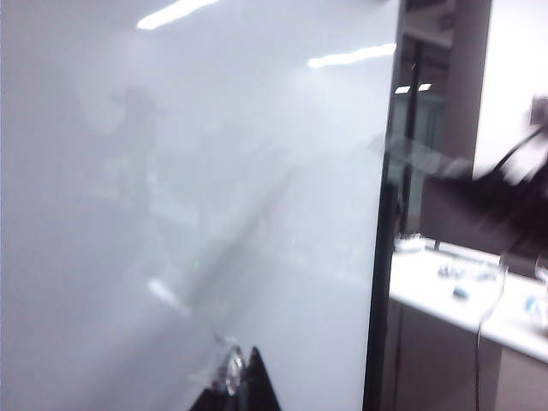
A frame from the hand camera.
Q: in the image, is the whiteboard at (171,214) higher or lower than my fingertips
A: Higher.
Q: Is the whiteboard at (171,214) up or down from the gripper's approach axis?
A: Down.
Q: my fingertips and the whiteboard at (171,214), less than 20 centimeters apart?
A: No.
